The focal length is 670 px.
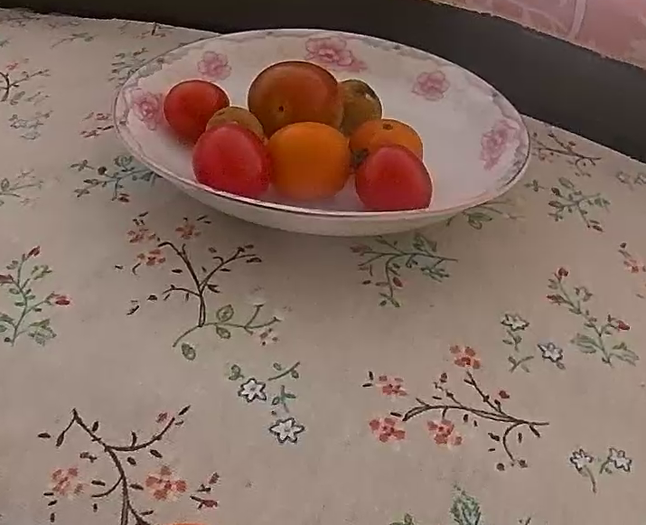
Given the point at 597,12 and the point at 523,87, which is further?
the point at 523,87

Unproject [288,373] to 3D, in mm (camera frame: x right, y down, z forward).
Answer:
(-11, 36, 215)

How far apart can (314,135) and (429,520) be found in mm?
153

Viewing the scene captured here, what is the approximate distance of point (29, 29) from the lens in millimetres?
436

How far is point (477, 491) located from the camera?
187 millimetres

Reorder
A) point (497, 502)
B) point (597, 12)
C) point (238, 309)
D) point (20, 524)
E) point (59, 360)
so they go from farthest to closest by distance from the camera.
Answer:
1. point (597, 12)
2. point (238, 309)
3. point (59, 360)
4. point (497, 502)
5. point (20, 524)

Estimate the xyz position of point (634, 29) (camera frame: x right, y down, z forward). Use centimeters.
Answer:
(17.4, -13.7, 33.2)

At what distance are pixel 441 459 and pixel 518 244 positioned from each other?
0.401ft

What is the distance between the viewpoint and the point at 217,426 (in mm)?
196

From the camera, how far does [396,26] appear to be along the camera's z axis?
0.388m

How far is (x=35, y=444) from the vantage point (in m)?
0.182

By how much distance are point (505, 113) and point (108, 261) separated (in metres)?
0.192

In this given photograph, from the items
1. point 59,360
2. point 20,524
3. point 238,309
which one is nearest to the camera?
point 20,524

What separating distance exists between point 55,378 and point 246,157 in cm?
10.9

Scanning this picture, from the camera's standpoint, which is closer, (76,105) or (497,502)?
(497,502)

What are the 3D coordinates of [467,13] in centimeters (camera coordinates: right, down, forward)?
(8.7, -14.7, 36.8)

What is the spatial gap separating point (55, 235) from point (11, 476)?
0.115 m

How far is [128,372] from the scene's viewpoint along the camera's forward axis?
0.681 ft

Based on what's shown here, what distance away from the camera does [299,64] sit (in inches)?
11.52

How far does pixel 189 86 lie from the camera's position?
0.973ft

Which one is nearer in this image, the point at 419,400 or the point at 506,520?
the point at 506,520

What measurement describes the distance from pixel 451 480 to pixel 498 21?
275 millimetres

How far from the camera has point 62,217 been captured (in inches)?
10.58
